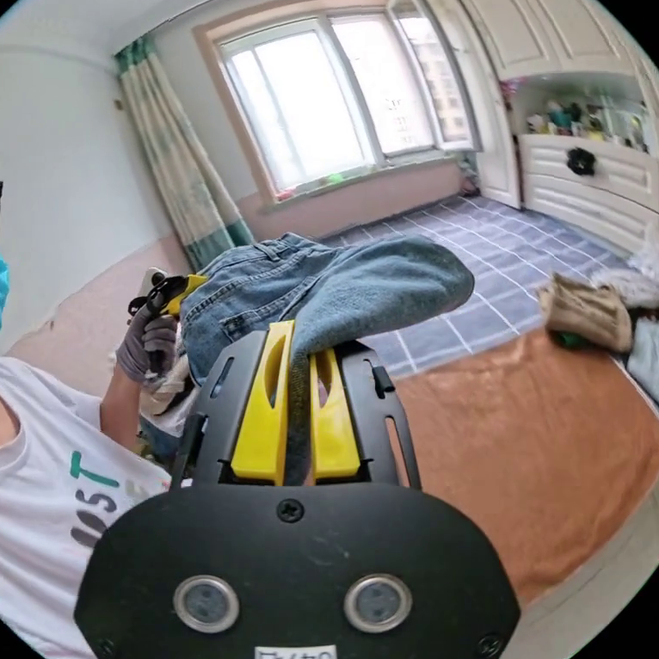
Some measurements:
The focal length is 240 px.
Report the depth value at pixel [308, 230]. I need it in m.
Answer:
2.209 m
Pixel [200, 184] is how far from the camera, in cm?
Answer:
175.0 cm
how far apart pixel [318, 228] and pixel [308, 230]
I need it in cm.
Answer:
10.2 cm
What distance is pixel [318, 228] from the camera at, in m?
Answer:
2.217 m
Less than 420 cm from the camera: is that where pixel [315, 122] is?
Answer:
yes
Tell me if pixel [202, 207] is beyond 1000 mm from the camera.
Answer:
yes
